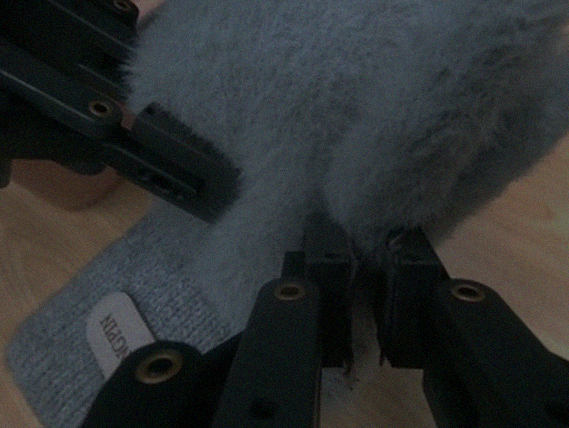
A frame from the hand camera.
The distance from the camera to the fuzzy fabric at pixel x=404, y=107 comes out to 8 cm.
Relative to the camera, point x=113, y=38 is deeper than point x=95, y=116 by 2 cm.
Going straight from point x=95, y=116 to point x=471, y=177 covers 9 cm.
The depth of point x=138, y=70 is 12 cm.
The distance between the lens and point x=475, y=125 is 7 cm.
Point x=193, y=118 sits 12 cm from the camera.
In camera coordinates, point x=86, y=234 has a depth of 27 cm.
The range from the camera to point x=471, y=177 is 9 cm.
